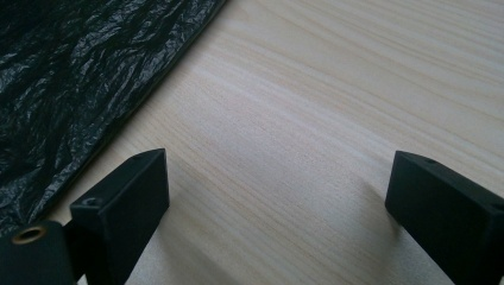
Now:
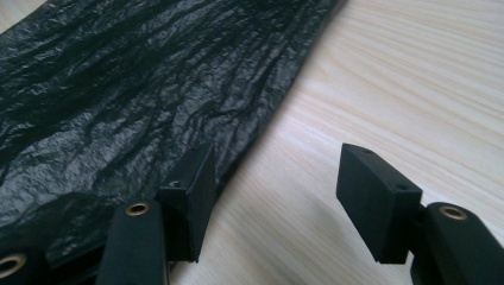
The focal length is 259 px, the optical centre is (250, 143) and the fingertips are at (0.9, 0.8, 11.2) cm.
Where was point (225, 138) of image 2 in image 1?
[129, 68]
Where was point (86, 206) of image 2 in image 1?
out of view
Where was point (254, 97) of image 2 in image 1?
[166, 31]
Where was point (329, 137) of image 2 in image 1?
[245, 71]
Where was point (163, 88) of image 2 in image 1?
[64, 21]
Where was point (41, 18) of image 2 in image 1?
out of view
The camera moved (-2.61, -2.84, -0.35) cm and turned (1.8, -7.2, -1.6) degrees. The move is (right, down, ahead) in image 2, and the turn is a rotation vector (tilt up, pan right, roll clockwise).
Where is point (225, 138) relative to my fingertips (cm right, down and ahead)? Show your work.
Match in image 1: (129, 68)
Lens distortion: small
With the camera's turn undone = (129, 68) rotated by (-1.8, 7.2, 1.6) degrees = (169, 77)
Shift in y = 77 - 138 = -61 px
Pixels from centre = 77 - 143 = -66 px
Depth = (focal length × move down - pixels from centre × move ahead) / shift = (259 × (-2.84) - (-66) × (-0.35)) / (-61) = (-735.56 - 23.1) / (-61) = -758.66 / (-61) = 12.4 cm
Right of the camera = (x - centre x) × depth / focal length = (225 - 250) × 12.4 / 259 = -1.2 cm
Down from the camera = (y - centre y) × depth / focal length = (138 - 143) × 12.4 / 259 = -0.2 cm
From the fingertips = (right, down, depth) - fingertips = (-1.2, -0.2, 12.4) - (0.9, 0.8, 11.2) = (-2.1, -1.0, 1.2) cm
Would the fingertips close on that exact spot? maybe
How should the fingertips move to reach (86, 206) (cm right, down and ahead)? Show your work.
Match in image 1: out of view, so can't triangulate
Estimated depth ≈ 10.4 cm
Right of the camera = (x - centre x) × depth / focal length = (86 - 250) × 10.4 / 259 = -6.6 cm
Down from the camera = (y - centre y) × depth / focal length = (206 - 143) × 10.4 / 259 = 2.5 cm
From the fingertips = (right, down, depth) - fingertips = (-6.6, 2.5, 10.4) - (0.9, 0.8, 11.2) = (-7.5, 1.7, -0.8) cm
Would the fingertips close on that exact spot? no
